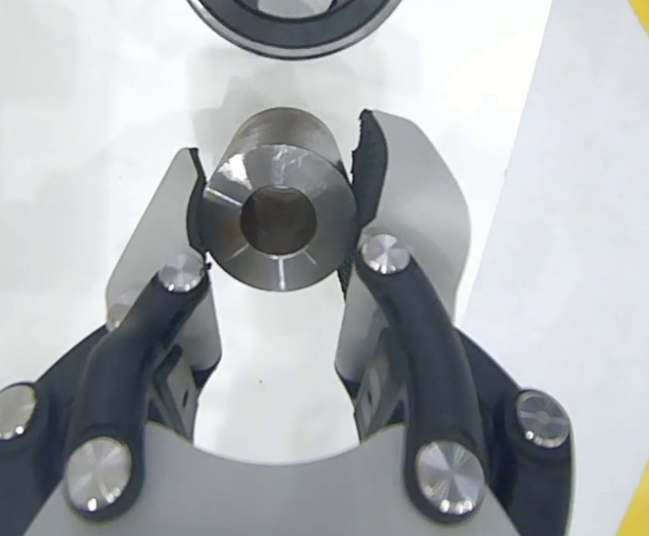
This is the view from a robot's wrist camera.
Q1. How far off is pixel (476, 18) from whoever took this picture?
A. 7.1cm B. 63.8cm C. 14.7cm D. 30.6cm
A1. C.

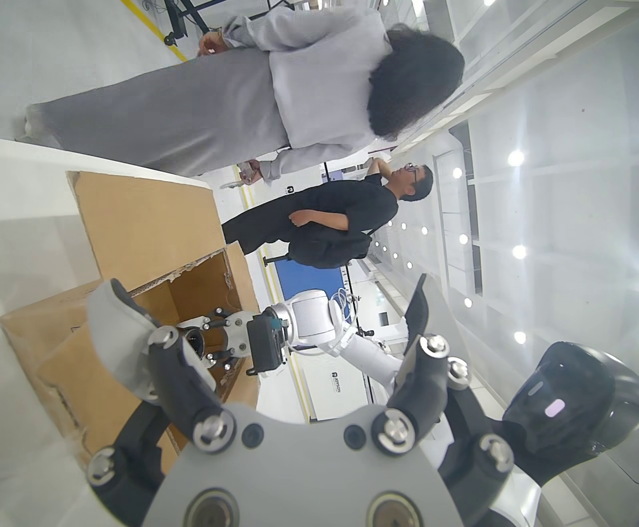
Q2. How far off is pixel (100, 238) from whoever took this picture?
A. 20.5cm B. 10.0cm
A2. A.

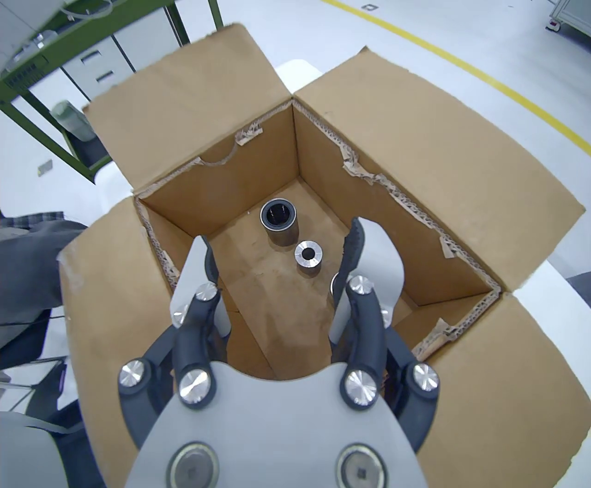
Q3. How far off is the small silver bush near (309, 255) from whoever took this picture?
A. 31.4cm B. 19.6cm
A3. A.

